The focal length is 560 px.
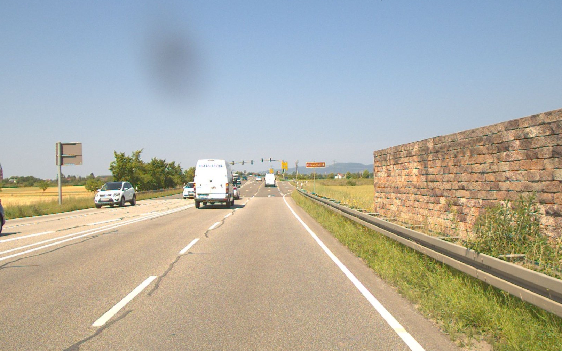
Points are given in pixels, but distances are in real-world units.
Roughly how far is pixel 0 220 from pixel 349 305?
12706 millimetres

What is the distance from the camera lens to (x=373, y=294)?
763 cm

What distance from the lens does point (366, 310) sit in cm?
674

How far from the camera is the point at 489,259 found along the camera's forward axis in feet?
19.6

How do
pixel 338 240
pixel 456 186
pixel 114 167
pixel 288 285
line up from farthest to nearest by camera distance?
pixel 114 167 → pixel 338 240 → pixel 456 186 → pixel 288 285

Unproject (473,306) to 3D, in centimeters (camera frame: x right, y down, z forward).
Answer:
(213, 138, 624)

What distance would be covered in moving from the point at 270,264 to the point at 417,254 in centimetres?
312

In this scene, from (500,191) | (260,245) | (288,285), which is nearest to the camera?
(288,285)

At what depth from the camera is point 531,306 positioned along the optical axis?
524 cm

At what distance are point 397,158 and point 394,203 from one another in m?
1.26

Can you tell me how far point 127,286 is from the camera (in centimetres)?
821

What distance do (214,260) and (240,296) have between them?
3.48m

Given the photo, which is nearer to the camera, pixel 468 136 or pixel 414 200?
pixel 468 136

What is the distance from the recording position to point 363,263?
10.4 metres

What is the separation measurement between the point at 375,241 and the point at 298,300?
186 inches

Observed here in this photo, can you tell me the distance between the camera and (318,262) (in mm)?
10738

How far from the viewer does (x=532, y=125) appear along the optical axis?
8.40m

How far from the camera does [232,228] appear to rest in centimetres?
1841

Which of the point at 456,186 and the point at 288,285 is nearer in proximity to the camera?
the point at 288,285

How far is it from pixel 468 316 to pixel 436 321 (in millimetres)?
356

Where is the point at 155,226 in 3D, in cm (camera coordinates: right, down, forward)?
(-427, 165, 1909)

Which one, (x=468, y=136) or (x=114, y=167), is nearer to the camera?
(x=468, y=136)

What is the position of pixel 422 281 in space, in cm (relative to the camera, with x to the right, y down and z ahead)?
(202, 145, 805)
